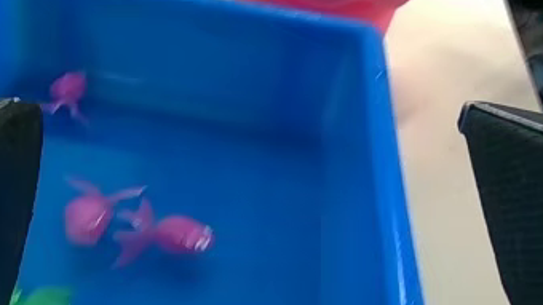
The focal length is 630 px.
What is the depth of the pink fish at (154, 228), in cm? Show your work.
True size ≈ 3.5 cm
Endpoints: (113, 236), (197, 221)
Size in pixels = √((197 − 113)² + (236 − 221)²) = 85 px
Depth = focal length × true size / size in pixels = 630 × 3.5 / 85 = 25.9 cm
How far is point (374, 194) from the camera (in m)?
0.21
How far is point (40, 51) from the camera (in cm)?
33.2
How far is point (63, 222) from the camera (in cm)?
26.0
